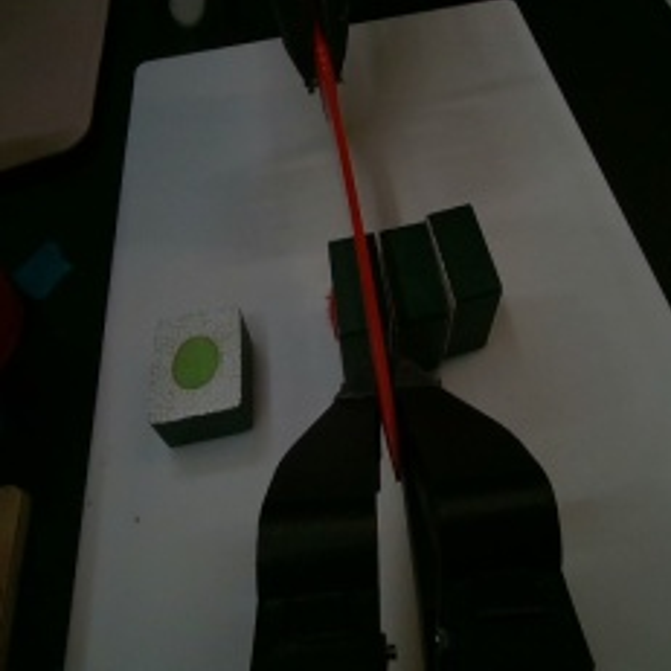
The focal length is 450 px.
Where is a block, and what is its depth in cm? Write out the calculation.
Location: (201, 361)
Opposite edges: (152, 377), (251, 377)
Size in pixels = 251 - 152 = 99 px
Actual size ≈ 4.2 cm
Distance = focal length * actual size / size in pixels = 450 * 4.2 / 99 = 19.1 cm
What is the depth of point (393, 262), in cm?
18.8
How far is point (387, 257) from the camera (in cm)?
19.0
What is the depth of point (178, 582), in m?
0.173
